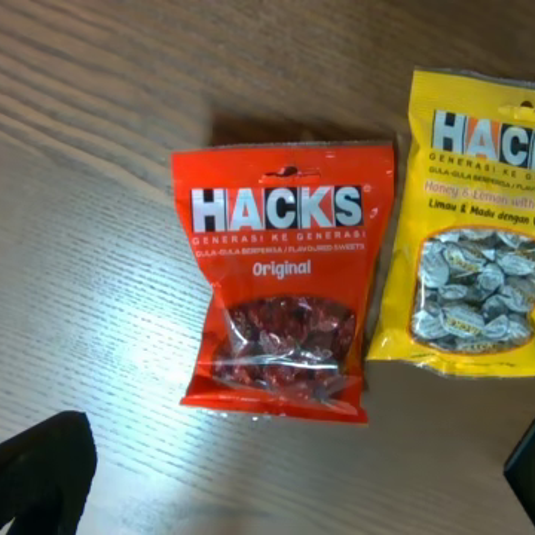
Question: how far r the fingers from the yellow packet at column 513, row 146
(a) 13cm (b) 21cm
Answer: (b) 21cm

